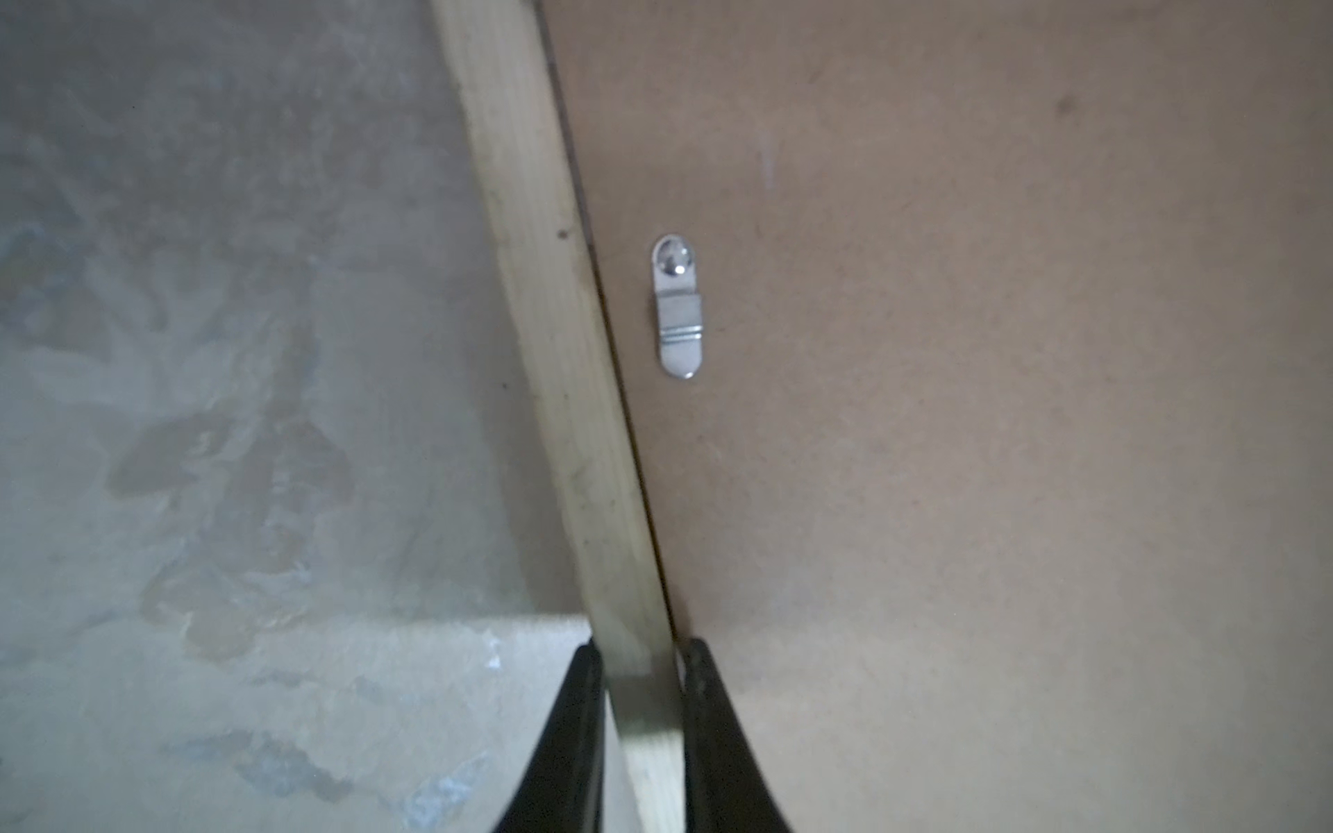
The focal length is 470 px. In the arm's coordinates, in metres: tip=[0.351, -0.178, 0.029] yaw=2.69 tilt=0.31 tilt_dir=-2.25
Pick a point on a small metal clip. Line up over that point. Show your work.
Small metal clip: at (673, 255)
Spot straight below the gripper: (636, 672)
Error right in the picture ≈ 0.007 m
Error up in the picture ≈ 0.077 m
Picture right, in the arm's axes = (cos(yaw), sin(yaw)) = (cos(2.69), sin(2.69)) = (-0.900, 0.436)
Picture up, in the arm's axes = (-sin(yaw), cos(yaw)) = (-0.436, -0.900)
Move = error right × picture right + error up × picture up = 0.007 × (-0.900, 0.436) + 0.077 × (-0.436, -0.900) = (-0.040, -0.066) m
Goal = tip + move = (0.351, -0.178) + (-0.040, -0.066) = (0.311, -0.244) m
Distance to move = √((-0.040)² + (-0.066)²) = 0.077 m
Lined up to begin with (within 0.02 m)? 0.077 ≥ 0.02, so no
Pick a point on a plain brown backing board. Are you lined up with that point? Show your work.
Plain brown backing board: at (988, 458)
Spot straight below the gripper: (636, 672)
Error right in the picture ≈ 0.073 m
Error up in the picture ≈ 0.040 m
Picture right, in the arm's axes = (cos(yaw), sin(yaw)) = (cos(2.69), sin(2.69)) = (-0.900, 0.436)
Picture up, in the arm's axes = (-sin(yaw), cos(yaw)) = (-0.436, -0.900)
Move = error right × picture right + error up × picture up = 0.073 × (-0.900, 0.436) + 0.040 × (-0.436, -0.900) = (-0.083, -0.004) m
Goal = tip + move = (0.351, -0.178) + (-0.083, -0.004) = (0.268, -0.182) m
Distance to move = √((-0.083)² + (-0.004)²) = 0.083 m
Lined up (within 0.02 m)? 0.083 ≥ 0.02, so no
